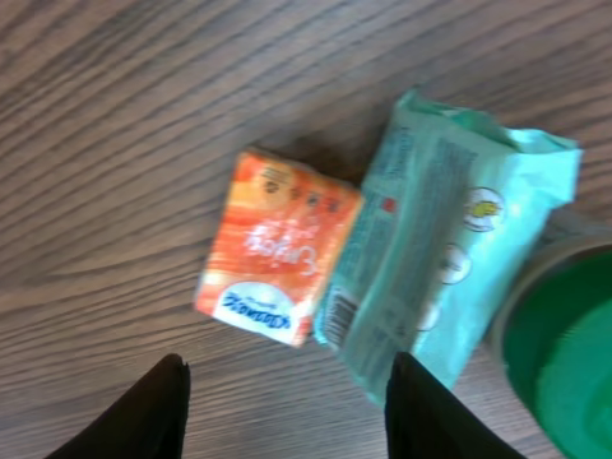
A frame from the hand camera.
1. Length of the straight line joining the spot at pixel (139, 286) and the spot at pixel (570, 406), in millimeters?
Around 183 millimeters
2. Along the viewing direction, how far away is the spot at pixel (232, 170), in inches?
Around 7.4 inches
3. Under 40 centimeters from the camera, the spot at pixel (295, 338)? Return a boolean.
True
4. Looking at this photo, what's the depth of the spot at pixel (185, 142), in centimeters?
Around 18.6 centimeters
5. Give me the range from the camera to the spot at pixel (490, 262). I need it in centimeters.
Around 12.8 centimeters
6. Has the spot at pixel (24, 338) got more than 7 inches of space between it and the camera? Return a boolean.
True
